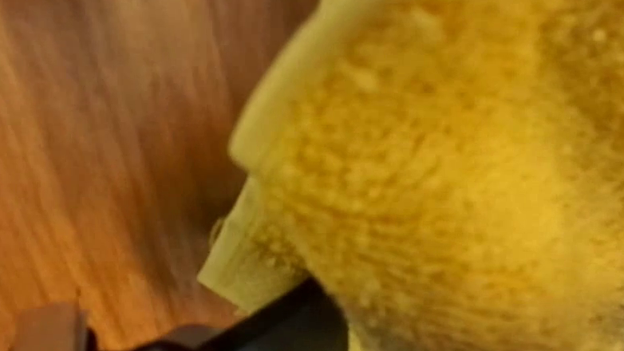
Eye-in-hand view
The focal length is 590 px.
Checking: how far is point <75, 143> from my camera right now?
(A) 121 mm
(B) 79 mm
A
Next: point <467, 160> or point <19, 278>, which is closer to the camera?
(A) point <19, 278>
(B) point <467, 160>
B
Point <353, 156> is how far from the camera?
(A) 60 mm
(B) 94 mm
B
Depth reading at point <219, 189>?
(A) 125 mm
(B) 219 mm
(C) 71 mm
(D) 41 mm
A
